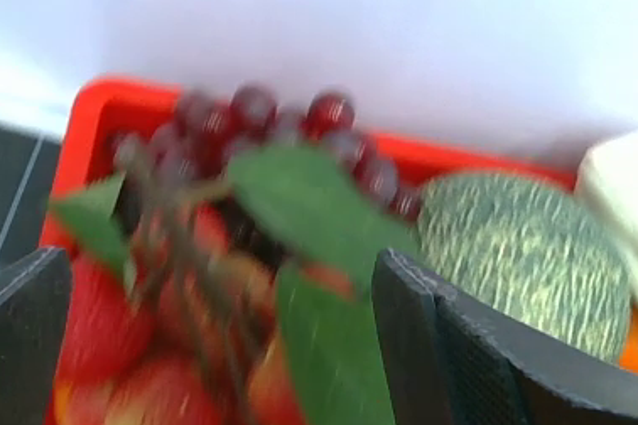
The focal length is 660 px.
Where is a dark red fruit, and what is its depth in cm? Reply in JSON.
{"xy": [331, 112], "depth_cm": 28.4}
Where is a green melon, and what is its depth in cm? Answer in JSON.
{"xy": [510, 238], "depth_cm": 26.9}
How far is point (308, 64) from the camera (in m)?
0.323
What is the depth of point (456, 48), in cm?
29.8
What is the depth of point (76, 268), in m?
0.203
